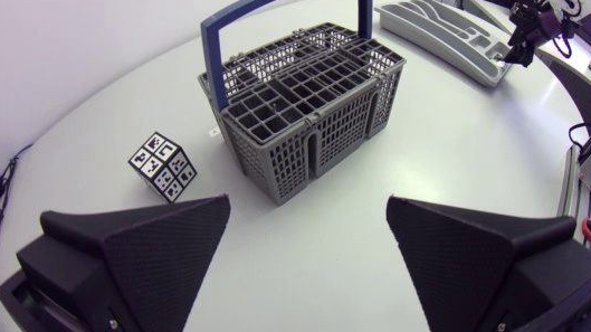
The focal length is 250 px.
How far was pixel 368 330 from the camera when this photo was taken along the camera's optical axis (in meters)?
0.216

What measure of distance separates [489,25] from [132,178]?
118.0 cm

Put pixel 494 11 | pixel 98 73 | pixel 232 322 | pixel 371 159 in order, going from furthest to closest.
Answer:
pixel 494 11 > pixel 98 73 > pixel 371 159 > pixel 232 322

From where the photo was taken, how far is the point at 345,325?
0.222 metres

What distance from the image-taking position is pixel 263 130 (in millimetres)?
222

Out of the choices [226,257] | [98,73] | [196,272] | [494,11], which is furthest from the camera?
[494,11]

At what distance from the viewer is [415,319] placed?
215 mm

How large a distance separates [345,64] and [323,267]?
0.230m

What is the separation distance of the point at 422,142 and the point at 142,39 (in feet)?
2.208

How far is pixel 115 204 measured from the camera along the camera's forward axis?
314mm

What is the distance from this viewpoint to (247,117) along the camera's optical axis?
0.227 meters

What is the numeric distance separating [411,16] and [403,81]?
26.8 cm

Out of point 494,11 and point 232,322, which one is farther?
point 494,11

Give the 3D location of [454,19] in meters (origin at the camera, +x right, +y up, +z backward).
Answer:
(0.492, 0.442, -0.574)

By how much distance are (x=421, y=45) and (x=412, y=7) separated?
18.2 centimetres

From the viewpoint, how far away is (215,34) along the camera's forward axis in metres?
0.178

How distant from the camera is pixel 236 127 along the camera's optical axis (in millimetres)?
224

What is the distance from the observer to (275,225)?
0.963 ft

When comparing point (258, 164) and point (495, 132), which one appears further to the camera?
point (495, 132)

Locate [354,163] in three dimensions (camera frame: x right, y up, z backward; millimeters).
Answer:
(79, 2, -335)

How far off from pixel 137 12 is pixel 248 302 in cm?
64.6

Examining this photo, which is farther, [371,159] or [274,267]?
[371,159]

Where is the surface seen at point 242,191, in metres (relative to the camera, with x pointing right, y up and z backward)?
(-0.068, -0.034, -0.321)
